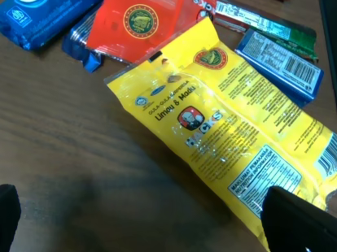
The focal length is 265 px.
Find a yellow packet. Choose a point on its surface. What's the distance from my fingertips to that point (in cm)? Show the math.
Where the fingertips would meet: pixel (135, 199), depth: about 9.5 cm
Yellow packet: pixel (234, 131), depth: about 18.1 cm
Ahead = object depth - fingertip depth = 18.1 - 9.5 = 8.6 cm
Right of the fingertips: about 6.7 cm
Down from the fingertips: about -1.6 cm
Total distance = sqrt(ahead^2 + right^2 + down^2) = sqrt(8.6^2 + 6.7^2 + (-1.6)^2) = 11.0 cm
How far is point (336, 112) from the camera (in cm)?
24.0
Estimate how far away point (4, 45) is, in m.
0.22
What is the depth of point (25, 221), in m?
0.16
